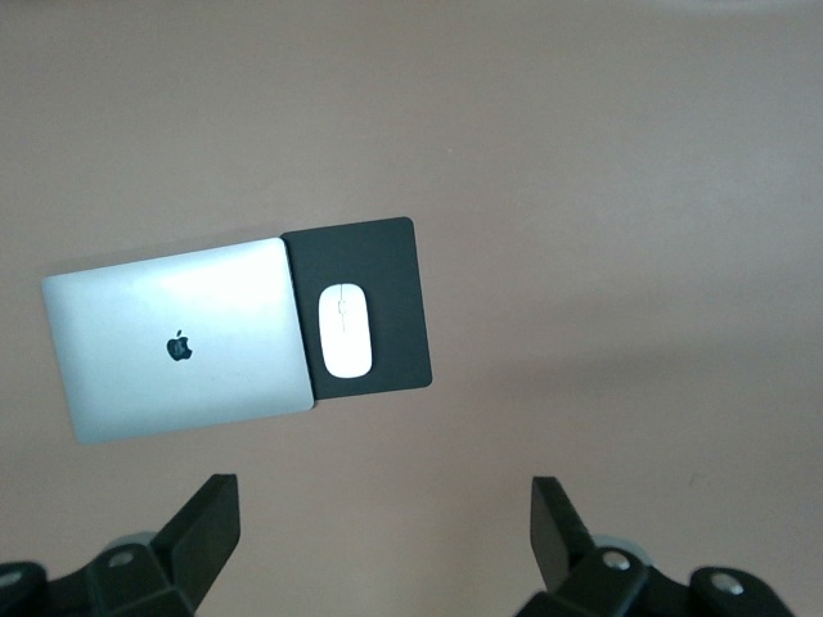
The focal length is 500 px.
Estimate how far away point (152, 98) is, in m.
0.585
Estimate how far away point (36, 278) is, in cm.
60.3
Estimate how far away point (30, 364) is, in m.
0.612
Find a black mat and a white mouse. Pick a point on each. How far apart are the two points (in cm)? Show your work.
Black mat: pixel (399, 257), depth ~ 59.8 cm
White mouse: pixel (345, 329), depth ~ 58.8 cm
Offset in the image plane ~ 10.7 cm
Depth offset = 59.8 - 58.8 = 1.0 cm
Distance = sqrt(offset in the image plane**2 + depth offset**2) = sqrt(10.7**2 + 1.0**2) = 10.7 cm
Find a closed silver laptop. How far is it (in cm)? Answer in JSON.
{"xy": [180, 341], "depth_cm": 60.0}
